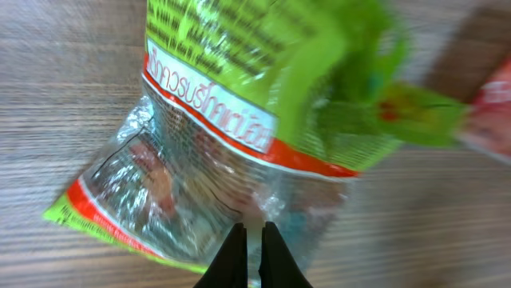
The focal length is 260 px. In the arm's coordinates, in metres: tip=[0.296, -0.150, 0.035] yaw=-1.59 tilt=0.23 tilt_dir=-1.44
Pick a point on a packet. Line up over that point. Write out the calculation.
Packet: pixel (197, 174)
Going straight down, the gripper lands at: (239, 191)
Gap right in the picture: about -0.019 m
Gap up in the picture: about 0.008 m
Picture right, in the arm's axes = (cos(yaw), sin(yaw)) = (cos(-1.59), sin(-1.59)) = (-0.019, -1.000)
Picture up, in the arm's axes = (-sin(yaw), cos(yaw)) = (1.000, -0.019)
Move = gap right * picture right + gap up * picture up = -0.019 * (-0.019, -1.000) + 0.008 * (1.000, -0.019) = (0.008, 0.019) m
Target = tip + move = (0.296, -0.150) + (0.008, 0.019) = (0.304, -0.131) m
Length of the move = sqrt(0.008^2 + 0.019^2) = 0.021 m
Lined up to begin with (within 0.02 m)? 0.021 >= 0.02, so no
